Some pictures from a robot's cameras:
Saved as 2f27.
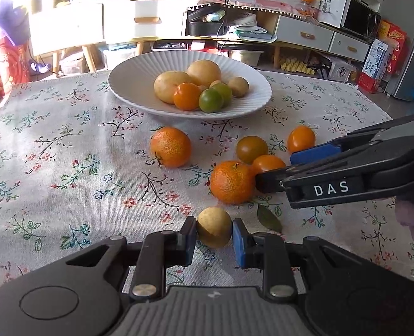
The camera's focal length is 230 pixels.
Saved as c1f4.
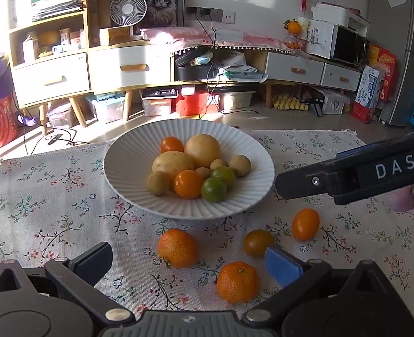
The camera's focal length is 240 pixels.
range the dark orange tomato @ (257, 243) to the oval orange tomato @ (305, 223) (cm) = 6.0
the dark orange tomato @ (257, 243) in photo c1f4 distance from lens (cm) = 21.7
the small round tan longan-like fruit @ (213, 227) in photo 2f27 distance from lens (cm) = 14.1
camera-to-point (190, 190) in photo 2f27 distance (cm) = 19.9
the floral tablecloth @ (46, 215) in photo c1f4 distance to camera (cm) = 23.2
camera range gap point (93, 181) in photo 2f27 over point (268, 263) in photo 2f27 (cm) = 11.0
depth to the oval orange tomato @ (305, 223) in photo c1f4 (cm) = 23.3
